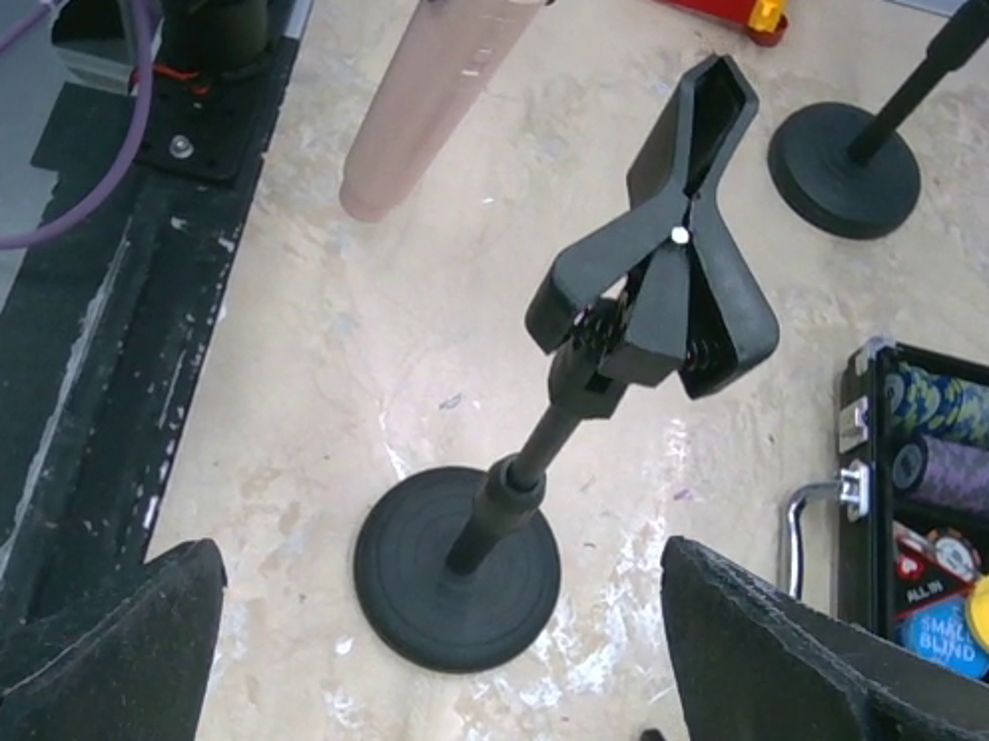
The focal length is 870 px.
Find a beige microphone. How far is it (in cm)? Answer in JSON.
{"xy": [469, 24], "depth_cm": 26.4}
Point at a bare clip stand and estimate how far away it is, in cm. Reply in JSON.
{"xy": [457, 556], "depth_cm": 42.9}
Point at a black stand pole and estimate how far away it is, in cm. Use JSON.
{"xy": [844, 164], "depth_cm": 59.4}
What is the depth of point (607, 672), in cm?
45.6
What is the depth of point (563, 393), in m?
0.24
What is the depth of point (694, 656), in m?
0.13
